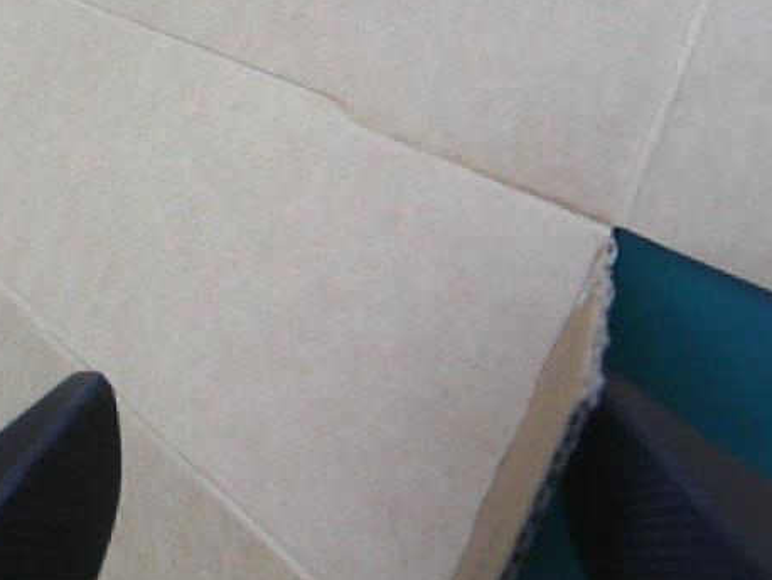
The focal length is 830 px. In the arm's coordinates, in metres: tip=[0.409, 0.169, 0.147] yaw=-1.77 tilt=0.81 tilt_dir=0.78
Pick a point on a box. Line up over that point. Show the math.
Box: pixel (292, 149)
Going straight down, the gripper lands at: (552, 380)
Offset right in the picture ≈ -0.075 m
Offset up in the picture ≈ 0.053 m
Picture right, in the arm's axes = (cos(yaw), sin(yaw)) = (cos(-1.77), sin(-1.77)) = (-0.198, -0.980)
Picture up, in the arm's axes = (-sin(yaw), cos(yaw)) = (0.980, -0.198)
Move = offset right × picture right + offset up × picture up = -0.075 × (-0.198, -0.980) + 0.053 × (0.980, -0.198) = (0.067, 0.063) m
New position = tip + move = (0.409, 0.169) + (0.067, 0.063) = (0.476, 0.232) m
Length of the move = √(0.067² + 0.063²) = 0.092 m
Lined up already (within 0.02 m)? 0.092 ≥ 0.02, so no
